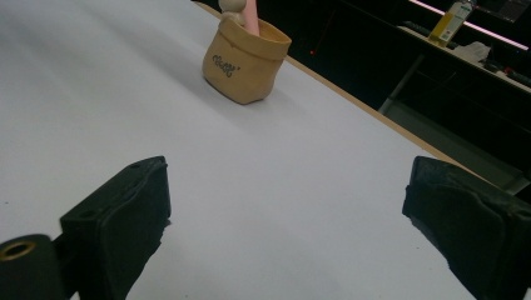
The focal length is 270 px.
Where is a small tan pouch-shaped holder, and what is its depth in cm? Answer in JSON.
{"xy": [244, 56], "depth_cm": 27.3}
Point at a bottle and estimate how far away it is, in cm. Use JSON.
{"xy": [452, 20], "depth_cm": 107.6}
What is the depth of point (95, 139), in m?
0.193
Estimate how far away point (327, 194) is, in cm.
23.7
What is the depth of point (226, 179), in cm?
20.8
